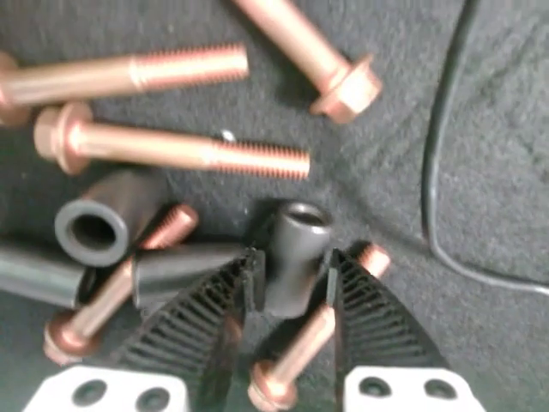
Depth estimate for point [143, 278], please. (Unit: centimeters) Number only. 12.7
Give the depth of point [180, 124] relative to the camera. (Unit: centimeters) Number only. 12.5
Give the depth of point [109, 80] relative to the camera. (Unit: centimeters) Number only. 10.8
